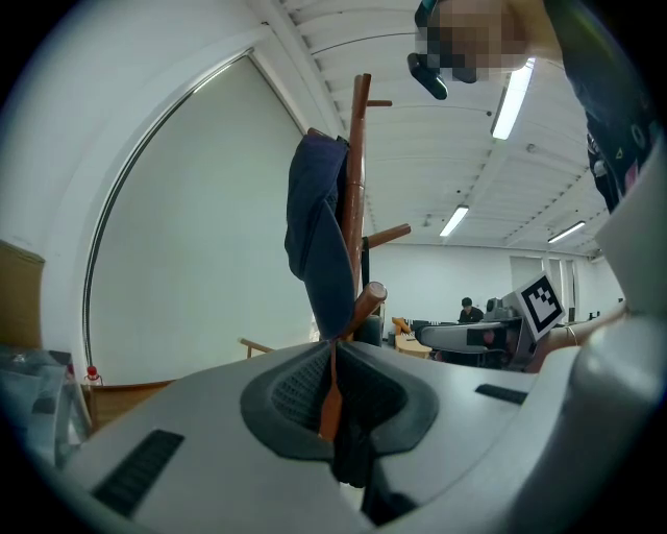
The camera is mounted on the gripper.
1. Is the wooden coat stand at <360, 177> farther from the camera than the dark blue bag at <318, 240>, or is it the other way around?
The wooden coat stand
2. i need the depth for pixel <415, 201>
Measure in metres.
2.672 m
3. Can you see whether pixel <275, 325> or pixel <385, 359> is farther from the camera?
Pixel <275, 325>
4. which one closer to camera, pixel <443, 306> or pixel <416, 136>?
Pixel <416, 136>
5. Need the camera-distance difference: pixel <352, 252> minus pixel <319, 314>. Measure in metres.
0.044 m
6. What's the 3D distance the wooden coat stand at <360, 177> to the dark blue bag at <318, 240>? Measure in metres.
0.145 m
7. what is distance between pixel <385, 359> and pixel <416, 136>
Measure in metres.
2.301 m
